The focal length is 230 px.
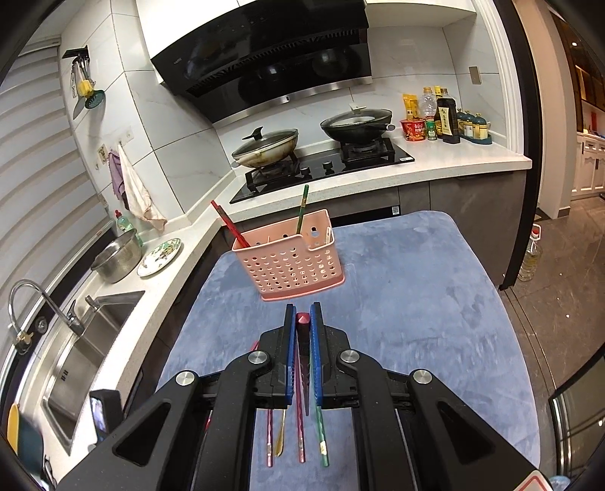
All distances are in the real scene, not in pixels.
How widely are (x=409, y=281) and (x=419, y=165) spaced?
1.662ft

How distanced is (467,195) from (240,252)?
0.815 m

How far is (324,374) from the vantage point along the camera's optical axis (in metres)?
0.071

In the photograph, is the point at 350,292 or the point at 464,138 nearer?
the point at 350,292

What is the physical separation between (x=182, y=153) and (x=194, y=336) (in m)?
0.806

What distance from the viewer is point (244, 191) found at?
0.985 metres

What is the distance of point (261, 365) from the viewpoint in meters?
0.072

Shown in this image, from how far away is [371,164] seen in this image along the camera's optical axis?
813mm

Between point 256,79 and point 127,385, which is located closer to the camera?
point 127,385

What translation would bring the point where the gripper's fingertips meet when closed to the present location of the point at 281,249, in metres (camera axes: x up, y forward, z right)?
(0.044, 0.284, -0.041)

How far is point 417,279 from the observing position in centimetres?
41.8

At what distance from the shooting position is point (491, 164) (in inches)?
23.79

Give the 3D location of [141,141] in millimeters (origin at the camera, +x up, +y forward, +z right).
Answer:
(437, 673, -633)

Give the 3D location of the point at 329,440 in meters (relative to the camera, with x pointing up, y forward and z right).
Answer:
(-0.256, 0.246, 0.035)

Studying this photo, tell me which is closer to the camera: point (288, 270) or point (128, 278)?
point (288, 270)

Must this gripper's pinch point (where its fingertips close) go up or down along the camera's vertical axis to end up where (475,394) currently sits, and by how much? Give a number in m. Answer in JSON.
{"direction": "down", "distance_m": 0.161}

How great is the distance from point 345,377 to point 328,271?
38.8cm

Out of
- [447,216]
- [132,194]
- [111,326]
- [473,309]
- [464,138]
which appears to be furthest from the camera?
[464,138]

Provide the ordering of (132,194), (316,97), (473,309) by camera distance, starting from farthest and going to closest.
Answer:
(316,97), (132,194), (473,309)

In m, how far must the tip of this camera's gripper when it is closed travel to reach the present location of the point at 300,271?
0.320

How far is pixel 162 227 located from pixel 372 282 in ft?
2.934

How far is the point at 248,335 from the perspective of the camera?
44.0 cm

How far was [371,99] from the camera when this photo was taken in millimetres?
1011

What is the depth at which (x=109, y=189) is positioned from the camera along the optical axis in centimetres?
80.4

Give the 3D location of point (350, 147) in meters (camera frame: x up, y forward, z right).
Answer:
(0.461, 0.929, 0.200)

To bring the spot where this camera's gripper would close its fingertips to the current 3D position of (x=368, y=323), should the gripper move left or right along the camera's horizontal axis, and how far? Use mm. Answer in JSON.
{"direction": "right", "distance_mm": 111}

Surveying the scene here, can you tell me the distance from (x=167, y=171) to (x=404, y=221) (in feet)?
2.852
